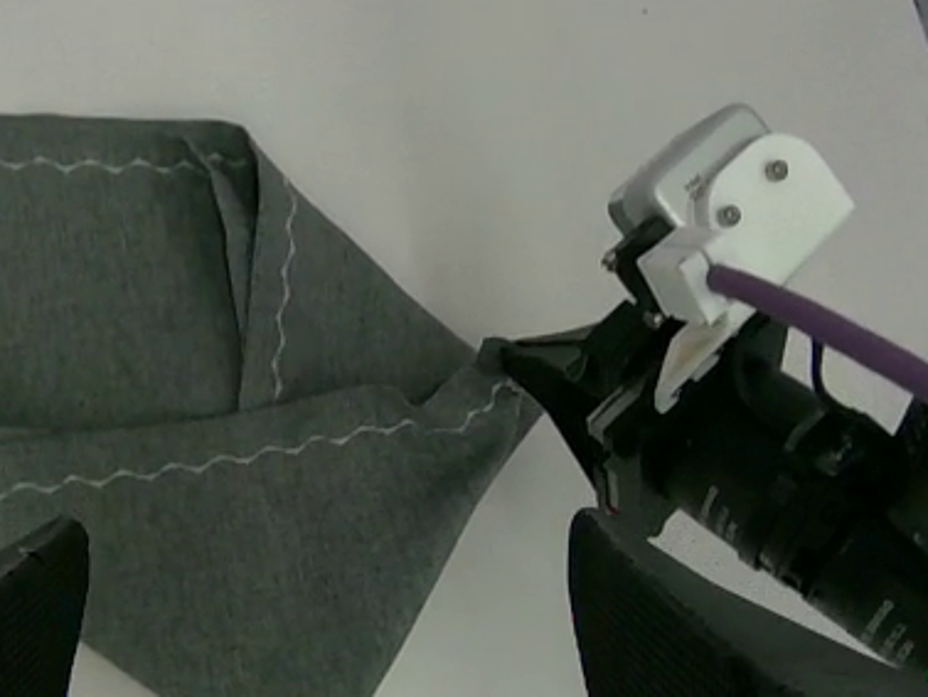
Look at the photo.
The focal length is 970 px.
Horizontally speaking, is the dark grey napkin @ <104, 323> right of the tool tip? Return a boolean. false
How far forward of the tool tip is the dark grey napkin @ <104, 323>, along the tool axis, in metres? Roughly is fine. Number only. 0.23
